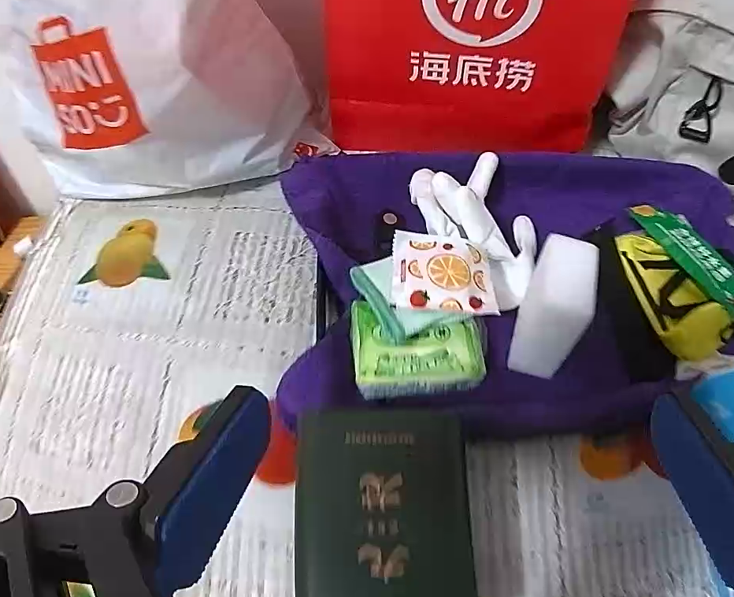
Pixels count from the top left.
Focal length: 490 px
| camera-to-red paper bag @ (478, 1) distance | 28.5 cm |
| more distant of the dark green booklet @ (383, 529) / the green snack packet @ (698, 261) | the green snack packet |
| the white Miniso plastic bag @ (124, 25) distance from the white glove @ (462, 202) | 24.7 cm |
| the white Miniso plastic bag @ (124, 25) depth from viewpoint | 23.0 cm |
